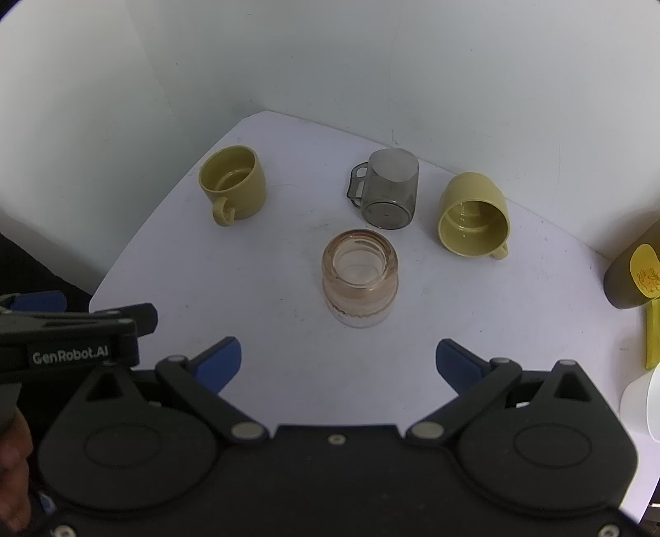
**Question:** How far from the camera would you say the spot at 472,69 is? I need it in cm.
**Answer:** Roughly 27.0 centimeters from the viewpoint.

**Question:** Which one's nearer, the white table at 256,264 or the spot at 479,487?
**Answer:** The spot at 479,487, it seems.

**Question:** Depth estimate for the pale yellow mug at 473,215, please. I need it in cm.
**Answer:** That's 36.4 centimeters.

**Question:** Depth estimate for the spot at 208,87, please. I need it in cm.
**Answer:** Looks like 52.2 centimeters.

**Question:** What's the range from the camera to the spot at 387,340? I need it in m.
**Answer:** The camera is 0.342 meters from the spot at 387,340.

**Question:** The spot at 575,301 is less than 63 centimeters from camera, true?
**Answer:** yes

